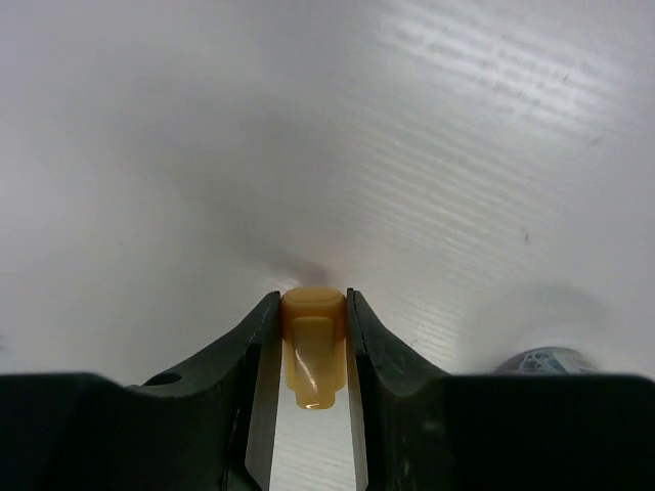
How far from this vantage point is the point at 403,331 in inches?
7.25

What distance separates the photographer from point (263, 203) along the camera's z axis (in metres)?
0.167

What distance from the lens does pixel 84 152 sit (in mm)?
162

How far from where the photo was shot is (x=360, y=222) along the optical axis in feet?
0.552

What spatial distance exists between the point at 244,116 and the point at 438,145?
0.076 m

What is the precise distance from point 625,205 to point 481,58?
0.277ft

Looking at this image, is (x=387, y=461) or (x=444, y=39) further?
(x=444, y=39)

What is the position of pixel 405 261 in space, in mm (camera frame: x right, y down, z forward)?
(33, 6, 173)

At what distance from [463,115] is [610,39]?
0.186 feet

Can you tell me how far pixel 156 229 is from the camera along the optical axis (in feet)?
0.563

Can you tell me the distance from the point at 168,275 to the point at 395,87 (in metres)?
0.123

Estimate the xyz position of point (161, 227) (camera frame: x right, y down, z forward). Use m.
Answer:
(-0.071, -0.009, 0.171)

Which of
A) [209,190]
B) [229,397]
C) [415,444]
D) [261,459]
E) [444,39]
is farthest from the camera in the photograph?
[209,190]

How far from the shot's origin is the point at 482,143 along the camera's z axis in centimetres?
15.7

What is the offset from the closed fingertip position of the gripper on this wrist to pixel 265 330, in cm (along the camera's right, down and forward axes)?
(-1.1, 0.2, -4.4)

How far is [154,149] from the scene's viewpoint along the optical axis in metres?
0.161

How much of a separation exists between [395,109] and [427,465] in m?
0.135

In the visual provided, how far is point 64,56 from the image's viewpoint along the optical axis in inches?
5.92

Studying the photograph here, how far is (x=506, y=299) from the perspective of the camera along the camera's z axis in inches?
6.98

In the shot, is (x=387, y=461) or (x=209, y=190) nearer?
(x=387, y=461)

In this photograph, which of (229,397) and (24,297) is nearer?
(229,397)

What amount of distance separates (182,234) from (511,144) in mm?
138

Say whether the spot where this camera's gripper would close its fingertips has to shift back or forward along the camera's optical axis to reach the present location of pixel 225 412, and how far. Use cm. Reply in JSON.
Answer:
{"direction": "back", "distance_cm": 8.6}

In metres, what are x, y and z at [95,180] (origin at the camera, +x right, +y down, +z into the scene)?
(-0.096, -0.028, 0.165)

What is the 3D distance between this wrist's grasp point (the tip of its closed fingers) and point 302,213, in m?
0.039

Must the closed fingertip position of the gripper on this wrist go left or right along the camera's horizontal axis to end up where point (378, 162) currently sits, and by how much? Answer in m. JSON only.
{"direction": "right", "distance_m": 0.024}

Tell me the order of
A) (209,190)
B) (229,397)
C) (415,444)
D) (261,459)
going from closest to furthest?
(415,444) < (229,397) < (261,459) < (209,190)
